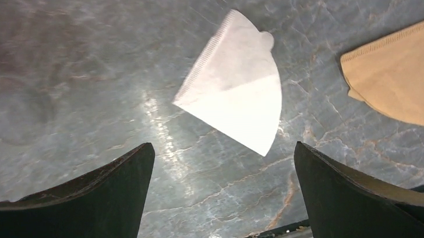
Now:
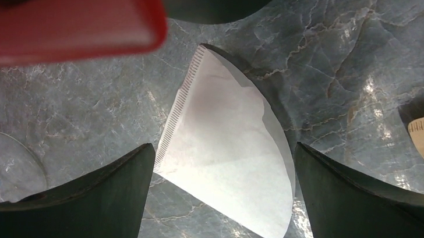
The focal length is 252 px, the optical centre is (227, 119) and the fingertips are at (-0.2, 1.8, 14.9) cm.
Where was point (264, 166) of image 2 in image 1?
[268, 84]
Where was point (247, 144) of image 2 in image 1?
[258, 69]
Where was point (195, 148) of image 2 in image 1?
[218, 78]
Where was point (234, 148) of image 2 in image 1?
[248, 74]
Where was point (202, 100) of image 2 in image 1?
[229, 43]
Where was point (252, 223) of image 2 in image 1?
[248, 139]
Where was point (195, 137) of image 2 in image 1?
[219, 70]
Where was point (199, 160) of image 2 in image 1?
[219, 87]
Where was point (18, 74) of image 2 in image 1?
[65, 18]
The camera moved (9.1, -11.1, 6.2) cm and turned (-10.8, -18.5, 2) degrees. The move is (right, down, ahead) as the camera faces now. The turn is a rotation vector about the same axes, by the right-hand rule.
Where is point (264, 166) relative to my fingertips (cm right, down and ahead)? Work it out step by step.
Match in image 1: (268, 84)
Lens distortion: small
With the camera's turn undone = (268, 84) rotated by (10.8, 18.5, -2) degrees = (362, 23)
Shift in y = 23 − 166 = -143 px
Pixels from centre = 23 − 119 = -96 px
Depth = (focal length × move down − pixels from centre × move ahead) / shift = (252 × (-11.1) − (-96) × 6.2) / (-143) = (-2797.2 − (-595.2)) / (-143) = -2202 / (-143) = 15.4 cm
Right of the camera = (x − centre x) × depth / focal length = (264 − 227) × 15.4 / 252 = 2.3 cm
Down from the camera = (y − centre y) × depth / focal length = (166 − 119) × 15.4 / 252 = 2.9 cm
Offset = (right, down, depth) − fingertips = (2.3, 2.9, 15.4) − (-0.2, 1.8, 14.9) = (2.5, 1.1, 0.5) cm
Is that point where the fingertips would close? maybe
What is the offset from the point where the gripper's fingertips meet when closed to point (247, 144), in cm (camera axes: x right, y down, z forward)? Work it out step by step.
Match in image 1: (258, 69)
Lens distortion: small
With the camera's turn undone = (258, 69) rotated by (10.8, 18.5, -2) degrees = (349, 6)
Shift in y = 6 − 144 = -138 px
Pixels from centre = 6 − 119 = -113 px
Depth = (focal length × move down − pixels from centre × move ahead) / shift = (252 × (-11.1) − (-113) × 6.2) / (-138) = (-2797.2 − (-700.6)) / (-138) = -2096.6 / (-138) = 15.2 cm
Right of the camera = (x − centre x) × depth / focal length = (247 − 227) × 15.2 / 252 = 1.2 cm
Down from the camera = (y − centre y) × depth / focal length = (144 − 119) × 15.2 / 252 = 1.5 cm
Offset = (right, down, depth) − fingertips = (1.2, 1.5, 15.2) − (-0.2, 1.8, 14.9) = (1.4, -0.3, 0.3) cm
Is that point where the fingertips would close? yes
